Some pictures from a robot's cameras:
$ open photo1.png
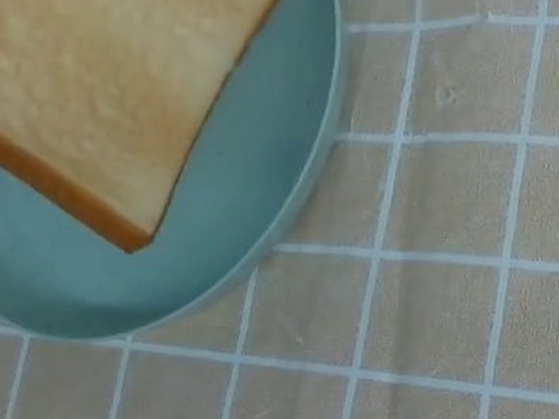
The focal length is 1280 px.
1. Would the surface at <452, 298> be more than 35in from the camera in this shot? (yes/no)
No
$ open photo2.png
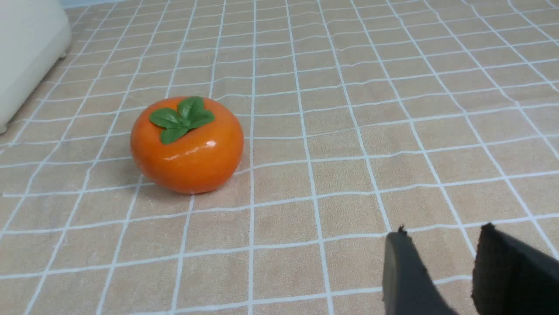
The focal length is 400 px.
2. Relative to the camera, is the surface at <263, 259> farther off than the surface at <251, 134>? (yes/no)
No
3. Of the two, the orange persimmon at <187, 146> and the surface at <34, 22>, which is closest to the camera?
Out of the orange persimmon at <187, 146> and the surface at <34, 22>, closest to the camera is the orange persimmon at <187, 146>.
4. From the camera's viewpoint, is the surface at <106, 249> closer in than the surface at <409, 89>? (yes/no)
Yes
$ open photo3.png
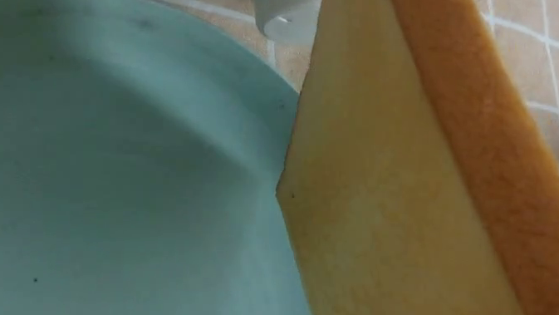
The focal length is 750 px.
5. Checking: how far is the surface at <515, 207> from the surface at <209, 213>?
The distance of the surface at <515, 207> from the surface at <209, 213> is about 5.1in.
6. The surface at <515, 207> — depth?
The distance from the camera to the surface at <515, 207> is 4.7in.
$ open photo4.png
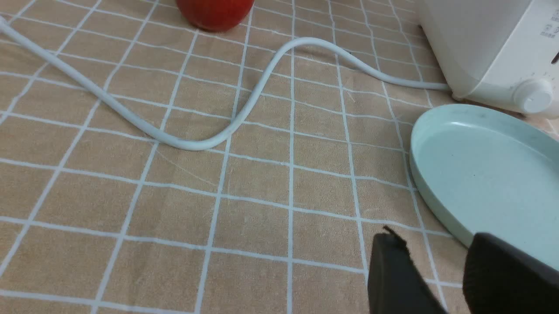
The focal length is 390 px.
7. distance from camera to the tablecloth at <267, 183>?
From the lens, the tablecloth at <267, 183> is about 10.5in away.
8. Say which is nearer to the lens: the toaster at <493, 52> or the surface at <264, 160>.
In the comparison between the toaster at <493, 52> and the surface at <264, 160>, the closer to the camera is the surface at <264, 160>.
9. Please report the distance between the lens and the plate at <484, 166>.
The plate at <484, 166> lies at roughly 13.6in from the camera.
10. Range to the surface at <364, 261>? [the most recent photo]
Looking through the camera, the surface at <364, 261> is about 9.7in away.
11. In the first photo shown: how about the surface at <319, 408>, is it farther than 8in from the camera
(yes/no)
Yes
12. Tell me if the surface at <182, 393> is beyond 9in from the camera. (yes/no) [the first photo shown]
Yes
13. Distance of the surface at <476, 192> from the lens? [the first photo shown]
Seen from the camera, the surface at <476, 192> lies at a depth of 15.8in.
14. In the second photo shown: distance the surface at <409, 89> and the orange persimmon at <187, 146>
A string stretched from the surface at <409, 89> to the orange persimmon at <187, 146> would measure 9.0in.
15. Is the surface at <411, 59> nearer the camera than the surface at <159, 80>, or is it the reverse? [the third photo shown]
In the comparison between the surface at <411, 59> and the surface at <159, 80>, the closer to the camera is the surface at <411, 59>.
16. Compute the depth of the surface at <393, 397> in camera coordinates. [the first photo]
The distance between the camera and the surface at <393, 397> comes out to 15.8in.
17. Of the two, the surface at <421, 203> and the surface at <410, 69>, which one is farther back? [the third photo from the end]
Of the surface at <421, 203> and the surface at <410, 69>, the more distant from the viewpoint is the surface at <410, 69>.
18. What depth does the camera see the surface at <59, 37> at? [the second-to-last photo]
The depth of the surface at <59, 37> is 8.3in.
